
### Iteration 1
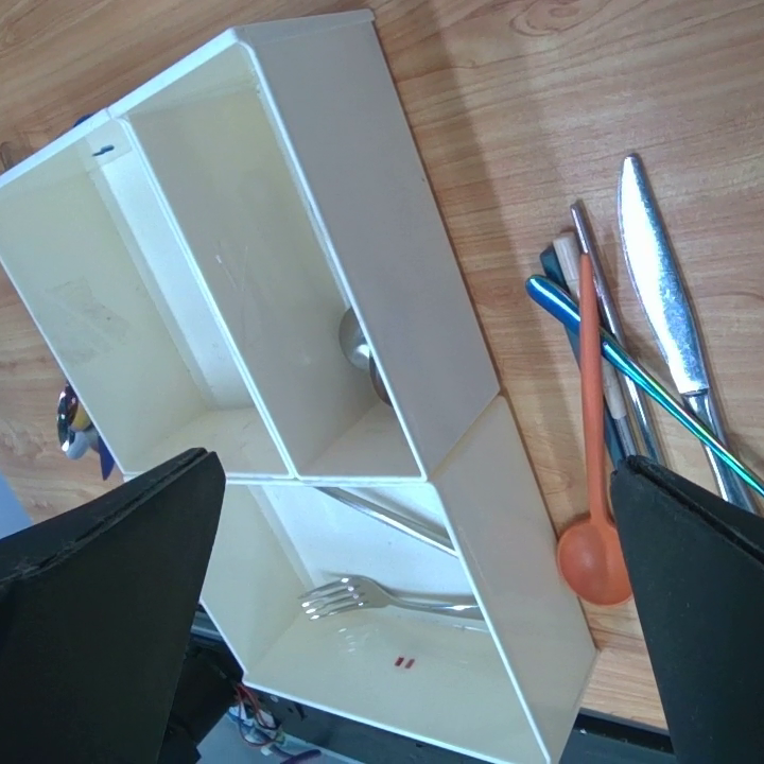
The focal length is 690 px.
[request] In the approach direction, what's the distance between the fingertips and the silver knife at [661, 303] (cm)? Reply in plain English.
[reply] It's 10.1 centimeters.
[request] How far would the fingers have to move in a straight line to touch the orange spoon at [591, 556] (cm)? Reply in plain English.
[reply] About 20.4 centimeters straight-line.

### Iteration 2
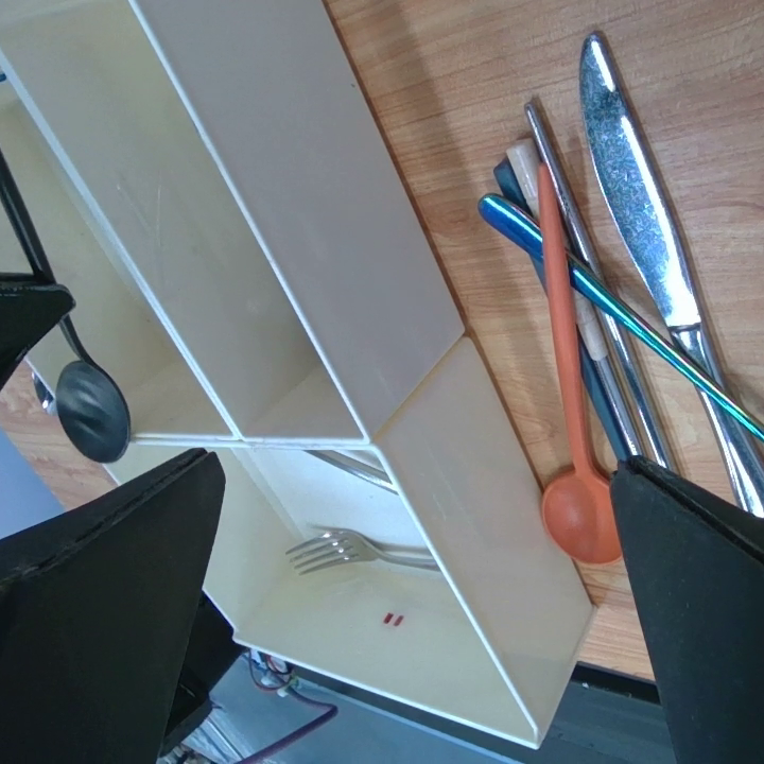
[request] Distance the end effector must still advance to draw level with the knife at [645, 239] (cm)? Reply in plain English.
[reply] 8.6 centimeters forward.
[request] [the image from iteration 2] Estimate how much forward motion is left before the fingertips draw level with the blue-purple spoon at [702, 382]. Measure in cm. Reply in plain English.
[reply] Estimated 6.0 centimeters.
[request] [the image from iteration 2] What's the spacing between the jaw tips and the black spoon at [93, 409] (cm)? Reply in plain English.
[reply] Approximately 23.4 centimeters.
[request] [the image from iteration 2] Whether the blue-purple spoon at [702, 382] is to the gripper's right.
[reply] Yes.
